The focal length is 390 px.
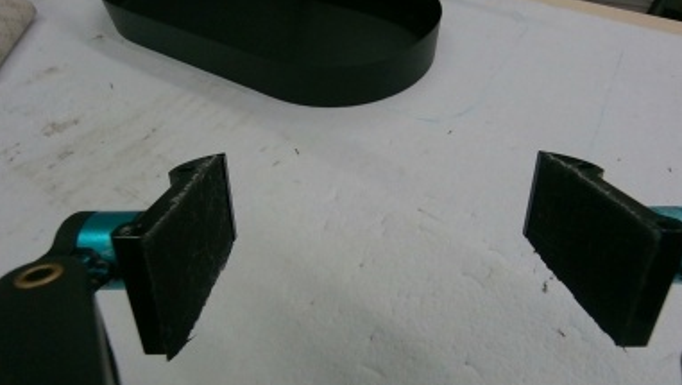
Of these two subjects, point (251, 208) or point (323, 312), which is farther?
point (251, 208)

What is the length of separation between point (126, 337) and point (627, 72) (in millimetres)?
339

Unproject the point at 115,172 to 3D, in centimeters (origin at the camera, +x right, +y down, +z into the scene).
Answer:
(-12.5, -1.1, 21.6)

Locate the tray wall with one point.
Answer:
(355, 81)

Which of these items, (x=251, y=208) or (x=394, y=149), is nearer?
(x=251, y=208)

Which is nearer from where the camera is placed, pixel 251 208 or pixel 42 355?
pixel 42 355

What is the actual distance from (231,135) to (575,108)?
216 millimetres

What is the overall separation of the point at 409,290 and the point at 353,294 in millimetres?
24

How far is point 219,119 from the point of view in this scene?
24.5cm

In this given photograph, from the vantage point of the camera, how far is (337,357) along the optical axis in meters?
0.149

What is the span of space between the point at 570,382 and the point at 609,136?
15.3cm

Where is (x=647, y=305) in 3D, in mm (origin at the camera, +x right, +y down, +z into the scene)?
(58, 21, 72)

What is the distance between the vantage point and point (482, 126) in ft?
0.772

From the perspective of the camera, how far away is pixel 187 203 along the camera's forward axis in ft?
0.277

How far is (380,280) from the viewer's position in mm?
170

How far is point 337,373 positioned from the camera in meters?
0.145

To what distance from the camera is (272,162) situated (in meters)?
0.220

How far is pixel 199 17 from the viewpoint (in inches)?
13.35
